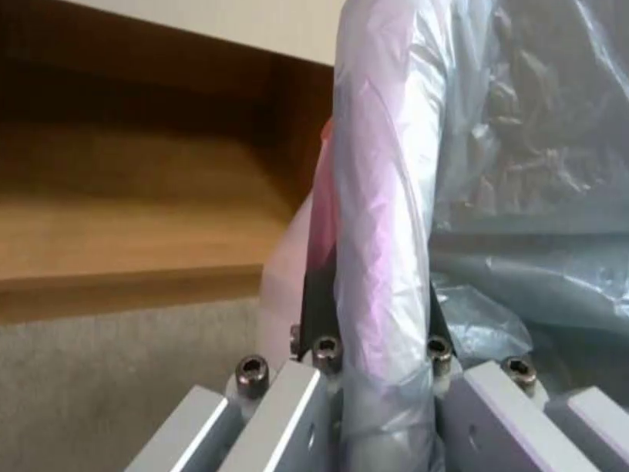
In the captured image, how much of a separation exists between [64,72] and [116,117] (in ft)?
0.332

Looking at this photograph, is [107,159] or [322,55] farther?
[107,159]

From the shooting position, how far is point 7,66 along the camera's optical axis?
0.537m

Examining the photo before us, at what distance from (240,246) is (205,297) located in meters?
0.070

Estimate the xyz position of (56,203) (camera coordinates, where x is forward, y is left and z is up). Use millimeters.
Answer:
(440, 296, 27)

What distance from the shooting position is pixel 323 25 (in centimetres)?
33.9

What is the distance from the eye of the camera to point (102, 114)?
55.2cm

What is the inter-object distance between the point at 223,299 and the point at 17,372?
0.229 metres

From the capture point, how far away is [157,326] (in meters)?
0.474

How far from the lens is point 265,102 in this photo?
2.285ft

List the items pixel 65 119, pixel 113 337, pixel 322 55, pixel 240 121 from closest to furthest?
1. pixel 322 55
2. pixel 113 337
3. pixel 65 119
4. pixel 240 121

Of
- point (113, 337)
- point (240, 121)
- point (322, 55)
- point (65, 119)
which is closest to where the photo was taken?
point (322, 55)

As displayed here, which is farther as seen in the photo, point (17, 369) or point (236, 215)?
point (236, 215)

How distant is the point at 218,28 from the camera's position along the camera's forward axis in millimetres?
307

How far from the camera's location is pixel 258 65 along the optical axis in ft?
2.251

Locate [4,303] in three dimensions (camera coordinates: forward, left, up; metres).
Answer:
(0.395, 0.322, -0.053)

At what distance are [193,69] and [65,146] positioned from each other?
0.759 ft

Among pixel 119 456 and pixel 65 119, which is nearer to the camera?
pixel 119 456

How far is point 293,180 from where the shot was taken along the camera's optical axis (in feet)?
1.983

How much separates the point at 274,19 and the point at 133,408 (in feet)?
1.101

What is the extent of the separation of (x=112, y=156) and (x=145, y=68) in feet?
0.529

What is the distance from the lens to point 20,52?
0.547 meters

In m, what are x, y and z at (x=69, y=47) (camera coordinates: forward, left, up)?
(0.565, 0.359, 0.207)
